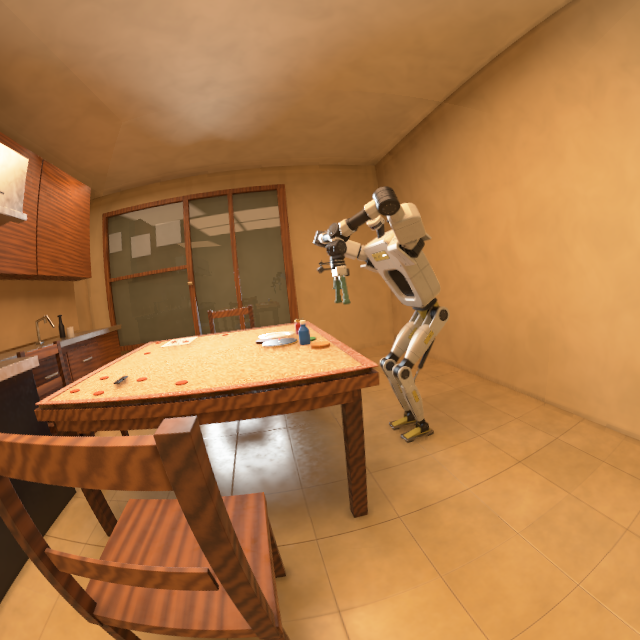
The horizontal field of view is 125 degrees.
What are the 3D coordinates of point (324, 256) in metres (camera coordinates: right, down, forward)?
(0.068, -0.960, 4.358)

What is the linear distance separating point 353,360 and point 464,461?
3.346 feet

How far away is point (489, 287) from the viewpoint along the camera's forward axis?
95.72 inches

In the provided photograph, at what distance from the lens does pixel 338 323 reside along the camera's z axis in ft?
14.79

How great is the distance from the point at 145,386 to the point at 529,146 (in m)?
2.90

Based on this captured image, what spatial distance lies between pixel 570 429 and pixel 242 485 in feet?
7.14

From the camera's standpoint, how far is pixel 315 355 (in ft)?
4.30

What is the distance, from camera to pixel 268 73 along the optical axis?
6.118 feet

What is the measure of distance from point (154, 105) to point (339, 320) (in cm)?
377.1

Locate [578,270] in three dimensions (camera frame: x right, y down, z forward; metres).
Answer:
(1.786, -0.342, 1.446)

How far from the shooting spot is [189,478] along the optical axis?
0.924 ft

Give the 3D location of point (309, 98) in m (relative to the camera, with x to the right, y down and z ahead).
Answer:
(-0.105, -2.218, 2.348)

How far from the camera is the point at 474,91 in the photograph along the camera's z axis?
1892mm

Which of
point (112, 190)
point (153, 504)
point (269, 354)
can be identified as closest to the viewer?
point (153, 504)

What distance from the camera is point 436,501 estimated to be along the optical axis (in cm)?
117.2

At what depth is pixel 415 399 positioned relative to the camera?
1.75 metres

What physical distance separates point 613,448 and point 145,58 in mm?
4142

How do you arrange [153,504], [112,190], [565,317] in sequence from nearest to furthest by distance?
[153,504] → [565,317] → [112,190]

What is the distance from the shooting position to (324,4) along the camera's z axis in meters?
1.12

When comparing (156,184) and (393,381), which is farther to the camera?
(156,184)

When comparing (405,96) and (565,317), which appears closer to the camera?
(565,317)

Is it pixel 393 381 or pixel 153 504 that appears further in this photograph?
pixel 393 381

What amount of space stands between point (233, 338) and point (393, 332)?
323.9 centimetres
